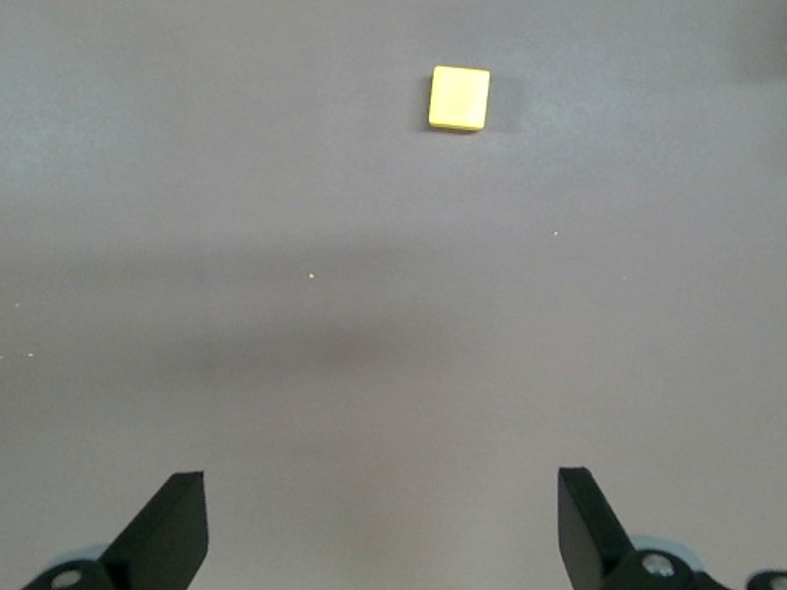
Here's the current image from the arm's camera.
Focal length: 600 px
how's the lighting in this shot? the light is soft and a bit uneven, with faint shadows and dim patches.
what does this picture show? a yellow block sits on a plain grey surface, with two black gripper fingers at the bottom edge.
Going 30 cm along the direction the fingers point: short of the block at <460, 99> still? Yes
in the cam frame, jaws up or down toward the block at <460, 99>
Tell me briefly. Looks like up.
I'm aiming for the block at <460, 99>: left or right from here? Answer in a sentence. That's right.
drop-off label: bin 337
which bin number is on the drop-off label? the label says bin 337.
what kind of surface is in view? a plain grey surface
